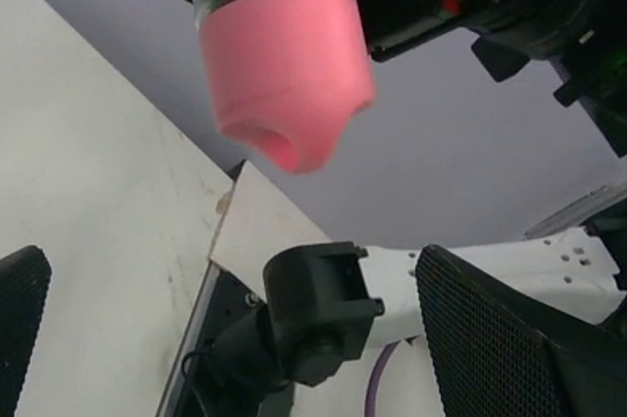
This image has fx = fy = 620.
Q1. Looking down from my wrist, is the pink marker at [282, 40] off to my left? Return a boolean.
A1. False

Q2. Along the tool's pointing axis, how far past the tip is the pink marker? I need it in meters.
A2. Roughly 0.040 m

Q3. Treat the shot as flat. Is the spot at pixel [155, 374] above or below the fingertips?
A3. Below

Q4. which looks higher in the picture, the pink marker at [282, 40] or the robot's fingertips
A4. The pink marker at [282, 40]

